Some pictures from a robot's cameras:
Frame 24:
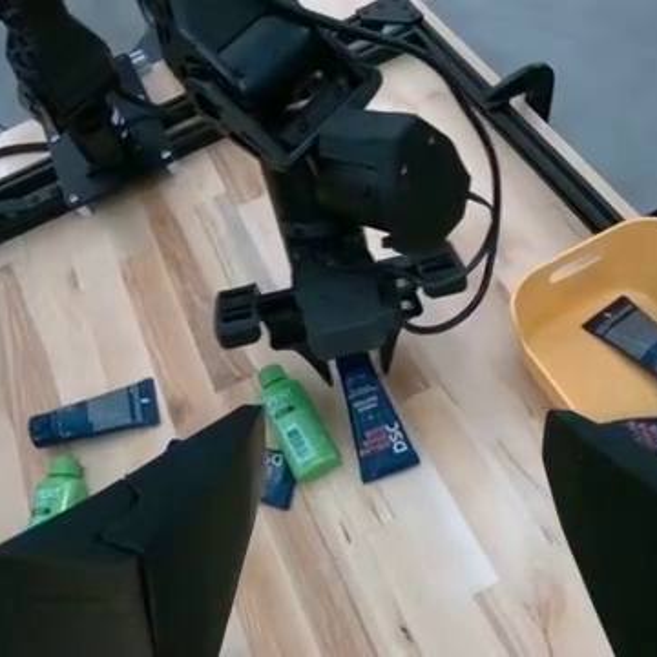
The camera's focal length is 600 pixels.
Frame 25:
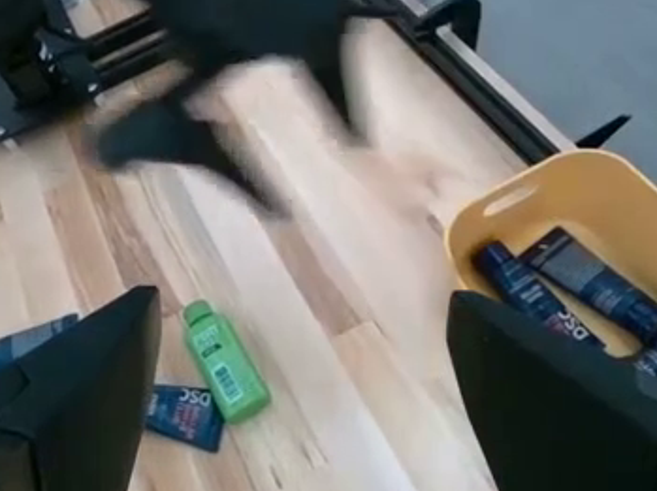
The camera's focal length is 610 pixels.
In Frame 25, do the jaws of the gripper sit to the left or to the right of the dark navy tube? right
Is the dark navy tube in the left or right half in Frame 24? right
